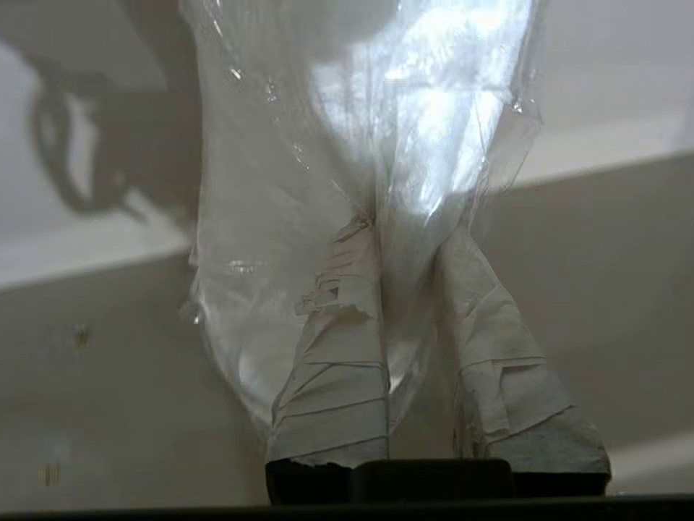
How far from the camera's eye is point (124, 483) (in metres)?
0.163

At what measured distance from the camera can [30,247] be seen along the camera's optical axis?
0.218 metres

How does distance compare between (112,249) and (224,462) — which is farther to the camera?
(112,249)

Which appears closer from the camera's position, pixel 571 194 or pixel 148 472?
pixel 148 472

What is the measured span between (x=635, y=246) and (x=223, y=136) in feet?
0.601

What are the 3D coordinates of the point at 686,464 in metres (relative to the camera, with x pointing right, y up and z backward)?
(0.110, -0.066, -0.145)

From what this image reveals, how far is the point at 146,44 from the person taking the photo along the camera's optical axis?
0.160 meters

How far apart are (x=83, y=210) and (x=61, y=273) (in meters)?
0.044

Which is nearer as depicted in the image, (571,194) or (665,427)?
(665,427)

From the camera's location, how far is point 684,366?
166 mm

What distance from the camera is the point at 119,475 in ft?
0.542

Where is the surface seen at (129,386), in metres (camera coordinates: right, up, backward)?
(-0.086, -0.050, -0.187)

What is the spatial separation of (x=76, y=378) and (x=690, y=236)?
0.274 m

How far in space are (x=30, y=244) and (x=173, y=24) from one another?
12.7cm

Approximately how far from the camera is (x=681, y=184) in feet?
0.743

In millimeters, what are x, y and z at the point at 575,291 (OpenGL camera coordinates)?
(98, -13, -194)

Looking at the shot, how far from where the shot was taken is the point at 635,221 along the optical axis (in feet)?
0.707

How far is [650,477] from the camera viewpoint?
5.66 inches

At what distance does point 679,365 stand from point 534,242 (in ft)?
0.252

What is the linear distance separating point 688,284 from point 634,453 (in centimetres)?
8.3

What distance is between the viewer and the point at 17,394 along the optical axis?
19.0 cm
